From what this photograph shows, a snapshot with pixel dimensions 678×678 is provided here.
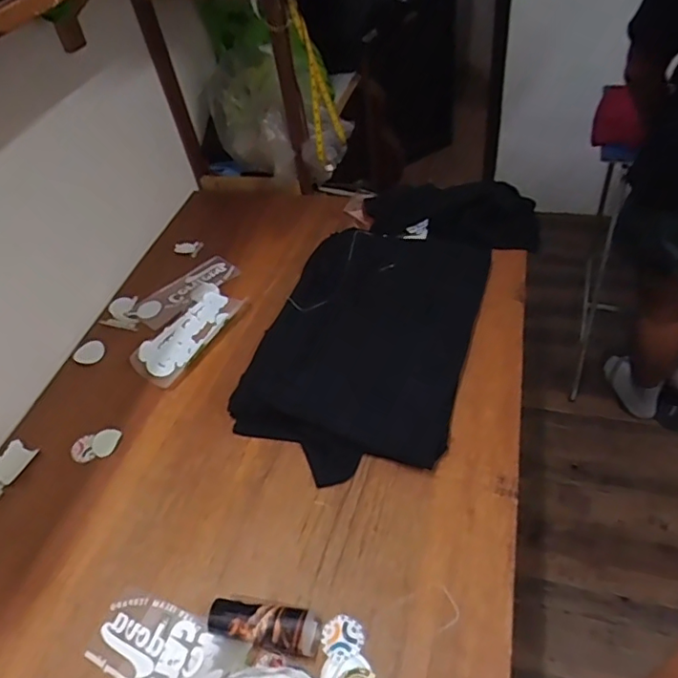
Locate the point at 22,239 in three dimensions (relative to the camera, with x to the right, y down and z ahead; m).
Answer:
(-0.671, -0.212, 1.188)

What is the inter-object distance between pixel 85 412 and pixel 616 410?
5.450 ft

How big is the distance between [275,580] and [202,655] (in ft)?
0.432

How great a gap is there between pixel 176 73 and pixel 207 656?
125.5 cm

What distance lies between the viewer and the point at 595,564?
1550 mm

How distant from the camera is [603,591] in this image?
4.900ft

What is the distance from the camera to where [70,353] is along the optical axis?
3.797 ft

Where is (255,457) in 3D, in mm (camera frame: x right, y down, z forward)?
(-142, 203, 961)

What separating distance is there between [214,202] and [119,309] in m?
0.453

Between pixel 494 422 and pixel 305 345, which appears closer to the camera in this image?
pixel 494 422

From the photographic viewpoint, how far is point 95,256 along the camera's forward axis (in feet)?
4.212

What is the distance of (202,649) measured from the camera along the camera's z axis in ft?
2.471

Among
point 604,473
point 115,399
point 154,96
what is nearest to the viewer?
point 115,399

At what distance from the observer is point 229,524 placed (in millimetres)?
879

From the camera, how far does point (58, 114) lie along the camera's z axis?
119.1cm

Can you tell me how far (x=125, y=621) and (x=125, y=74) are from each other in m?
1.126

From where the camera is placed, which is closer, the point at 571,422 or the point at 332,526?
the point at 332,526

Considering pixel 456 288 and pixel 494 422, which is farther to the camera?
pixel 456 288

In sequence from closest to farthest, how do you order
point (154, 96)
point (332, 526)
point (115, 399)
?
point (332, 526) → point (115, 399) → point (154, 96)

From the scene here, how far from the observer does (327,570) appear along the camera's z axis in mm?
811

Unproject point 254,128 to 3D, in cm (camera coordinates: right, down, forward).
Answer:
(-21.6, -53.7, 143.5)

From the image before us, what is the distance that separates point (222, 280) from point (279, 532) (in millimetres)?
622

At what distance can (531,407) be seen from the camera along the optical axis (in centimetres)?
194.2
